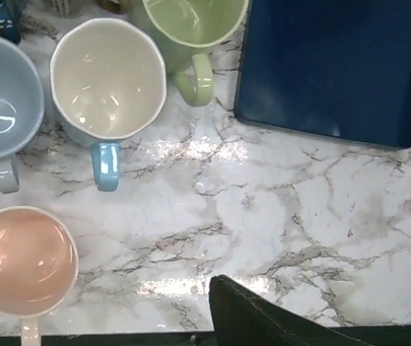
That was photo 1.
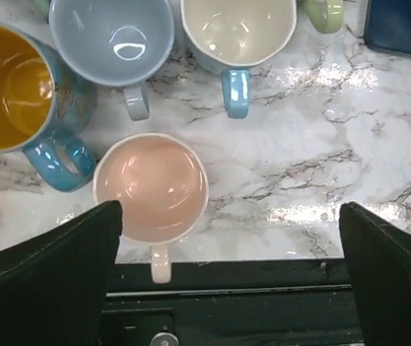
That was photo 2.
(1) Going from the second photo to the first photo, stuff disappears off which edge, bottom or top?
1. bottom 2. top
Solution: 1.
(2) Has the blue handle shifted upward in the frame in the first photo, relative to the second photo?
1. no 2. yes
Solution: 1.
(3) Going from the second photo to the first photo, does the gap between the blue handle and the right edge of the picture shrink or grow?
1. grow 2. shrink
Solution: 1.
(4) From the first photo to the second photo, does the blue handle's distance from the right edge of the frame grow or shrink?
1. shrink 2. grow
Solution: 1.
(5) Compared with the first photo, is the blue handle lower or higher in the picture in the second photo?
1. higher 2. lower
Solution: 1.
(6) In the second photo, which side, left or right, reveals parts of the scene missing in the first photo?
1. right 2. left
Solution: 2.
